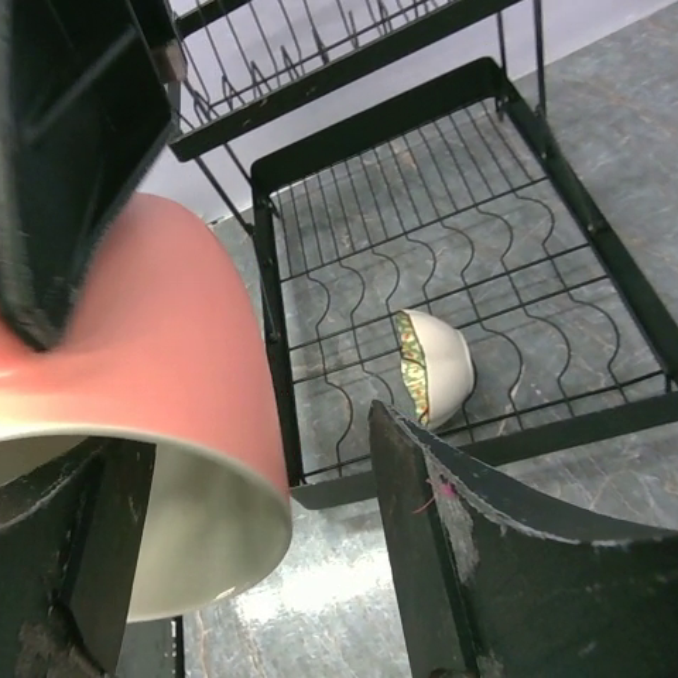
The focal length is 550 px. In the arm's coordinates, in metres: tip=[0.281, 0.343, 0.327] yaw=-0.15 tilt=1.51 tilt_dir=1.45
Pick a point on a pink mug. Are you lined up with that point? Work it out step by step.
Pink mug: pixel (157, 360)
Where the gripper would land if it went straight down: (262, 417)
Offset right in the picture: about 0.001 m
Offset up in the picture: about -0.013 m, ignoring height (the point only appears above the landing spot because of the viewpoint)
Picture right, in the arm's axes = (cos(yaw), sin(yaw)) = (cos(-0.15), sin(-0.15)) = (0.989, -0.149)
Picture up, in the arm's axes = (-sin(yaw), cos(yaw)) = (0.149, 0.989)
Move = offset right * picture right + offset up * picture up = 0.001 * (0.989, -0.149) + (-0.013) * (0.149, 0.989) = (-0.001, -0.013) m
New position = tip + move = (0.281, 0.343) + (-0.001, -0.013) = (0.280, 0.330) m
Distance to move = sqrt((-0.001)^2 + (-0.013)^2) = 0.013 m
Lined up (within 0.02 m)? 0.013 < 0.02, so yes
